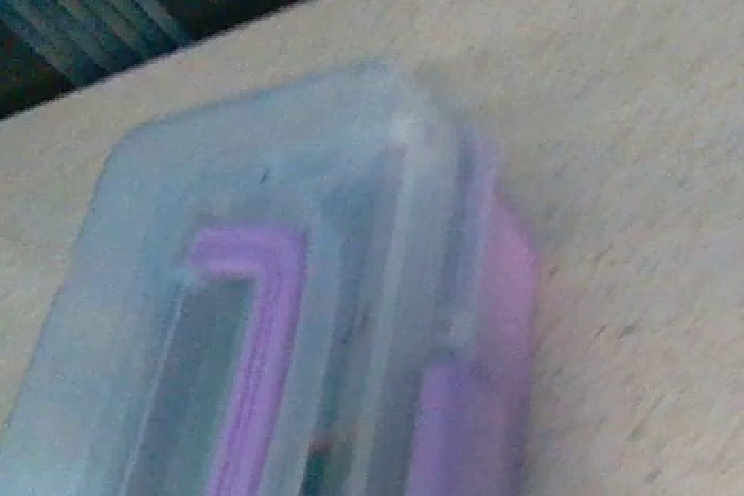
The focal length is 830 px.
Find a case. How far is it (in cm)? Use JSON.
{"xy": [257, 467], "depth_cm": 22.7}
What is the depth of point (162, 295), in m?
0.283
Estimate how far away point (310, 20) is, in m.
0.546
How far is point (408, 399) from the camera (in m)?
0.259
